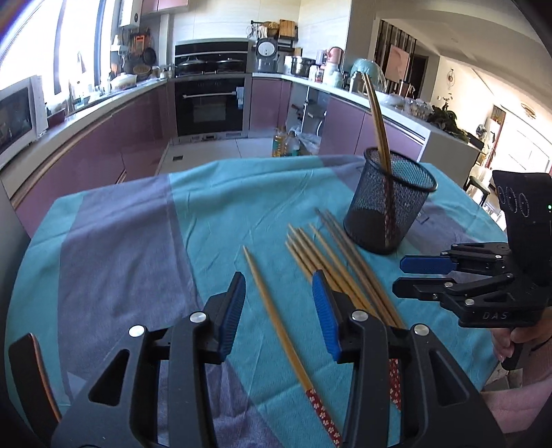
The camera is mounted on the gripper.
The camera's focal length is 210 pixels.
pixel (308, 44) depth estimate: 184.3 centimeters
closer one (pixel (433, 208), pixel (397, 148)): Pixel (433, 208)
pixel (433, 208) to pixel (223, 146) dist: 220.5 centimeters
